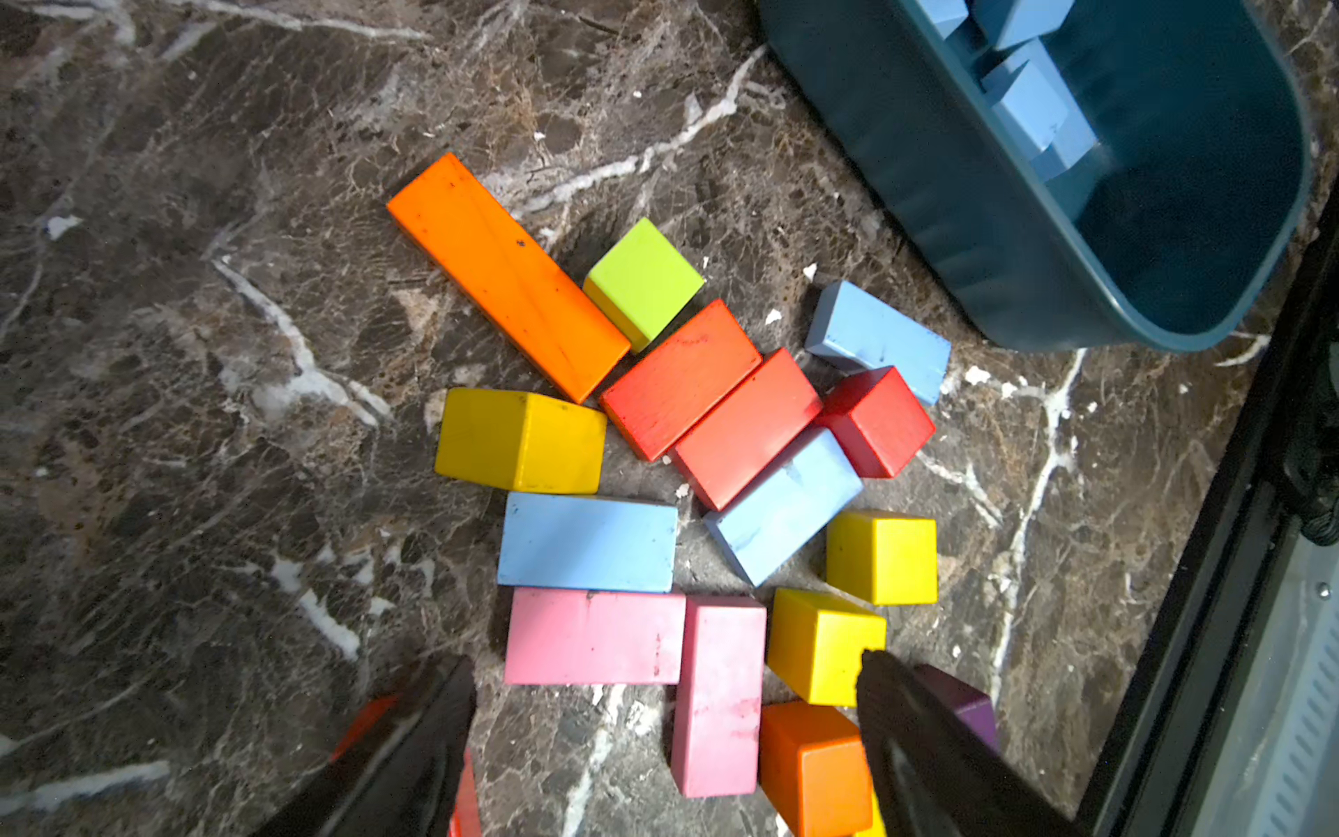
Measured against the blue cube at column 862, row 335, the lime-green cube at column 644, row 280 falls to the left in the image.
The side of the image the blue cube at column 862, row 335 must move toward to reach the blue block at column 574, row 542 is the left.
Shifting the blue cube at column 862, row 335 onto where the red block at column 727, row 448 is means going, along the camera's axes, 59 millimetres to the left, 42 millimetres down and 19 millimetres back.
The way the blue block at column 574, row 542 must go, vertically in the frame, to land at the lime-green cube at column 644, row 280 is up.
